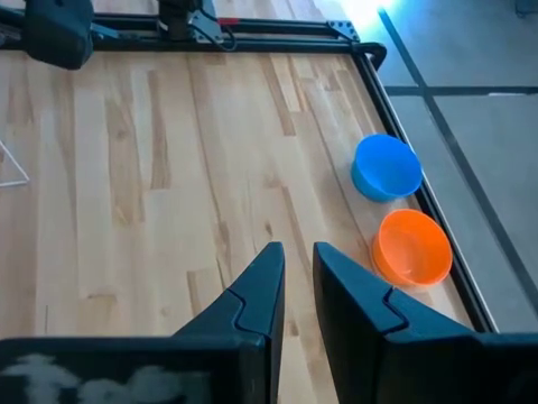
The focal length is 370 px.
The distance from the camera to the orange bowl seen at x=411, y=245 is 0.585 m.
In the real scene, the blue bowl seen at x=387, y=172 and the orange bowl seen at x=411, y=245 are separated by 0.134 m, point to point.
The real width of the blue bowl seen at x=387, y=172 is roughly 0.120 m.
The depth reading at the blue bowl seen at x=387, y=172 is 0.638 m.
